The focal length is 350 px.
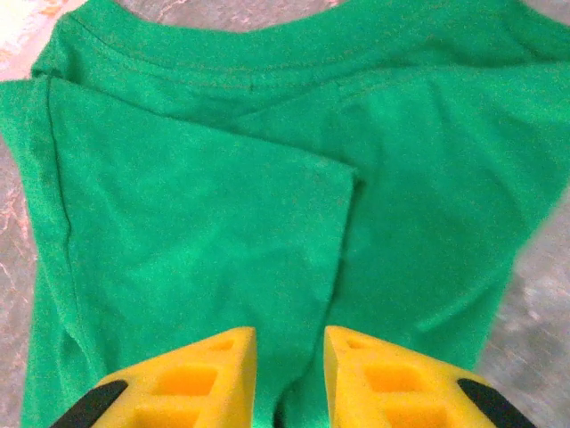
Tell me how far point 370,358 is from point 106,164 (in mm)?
165

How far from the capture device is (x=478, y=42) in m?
0.113

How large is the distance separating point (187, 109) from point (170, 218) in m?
0.052

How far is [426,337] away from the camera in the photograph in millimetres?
122

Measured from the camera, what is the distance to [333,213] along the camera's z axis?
0.438ft

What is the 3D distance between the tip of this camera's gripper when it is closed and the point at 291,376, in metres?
0.058

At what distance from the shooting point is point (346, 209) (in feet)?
0.432

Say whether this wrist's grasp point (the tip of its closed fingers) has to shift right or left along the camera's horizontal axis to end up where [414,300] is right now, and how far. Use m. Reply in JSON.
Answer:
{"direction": "right", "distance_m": 0.045}

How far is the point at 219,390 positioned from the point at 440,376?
4.0cm

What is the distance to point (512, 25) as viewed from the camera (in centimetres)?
10.9

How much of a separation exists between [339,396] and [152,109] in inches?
6.08

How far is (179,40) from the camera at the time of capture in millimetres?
165

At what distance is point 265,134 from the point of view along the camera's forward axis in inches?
5.75

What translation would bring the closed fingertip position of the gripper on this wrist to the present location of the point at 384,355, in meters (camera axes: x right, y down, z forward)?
(0.020, -0.005, -0.021)

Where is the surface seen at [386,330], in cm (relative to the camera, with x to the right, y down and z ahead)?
(3.6, 4.4, 12.8)

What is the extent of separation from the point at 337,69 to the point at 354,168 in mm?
38

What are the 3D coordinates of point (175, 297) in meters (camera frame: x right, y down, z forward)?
(-0.055, 0.041, 0.166)

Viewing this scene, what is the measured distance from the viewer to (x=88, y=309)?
0.588 ft

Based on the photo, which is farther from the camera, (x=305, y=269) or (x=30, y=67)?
(x=30, y=67)

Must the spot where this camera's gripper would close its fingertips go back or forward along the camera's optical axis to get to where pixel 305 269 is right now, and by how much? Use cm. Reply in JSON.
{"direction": "forward", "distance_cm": 4.7}

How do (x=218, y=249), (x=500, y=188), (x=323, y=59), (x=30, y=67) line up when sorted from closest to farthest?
(x=500, y=188) → (x=323, y=59) → (x=218, y=249) → (x=30, y=67)

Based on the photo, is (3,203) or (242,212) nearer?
(242,212)

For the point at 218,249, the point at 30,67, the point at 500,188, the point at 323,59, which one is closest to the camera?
the point at 500,188

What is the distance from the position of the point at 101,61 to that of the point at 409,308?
194 mm

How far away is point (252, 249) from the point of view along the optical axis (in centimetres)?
14.9

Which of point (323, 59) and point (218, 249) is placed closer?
point (323, 59)

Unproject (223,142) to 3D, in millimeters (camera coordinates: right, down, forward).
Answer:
(-29, -30, 153)
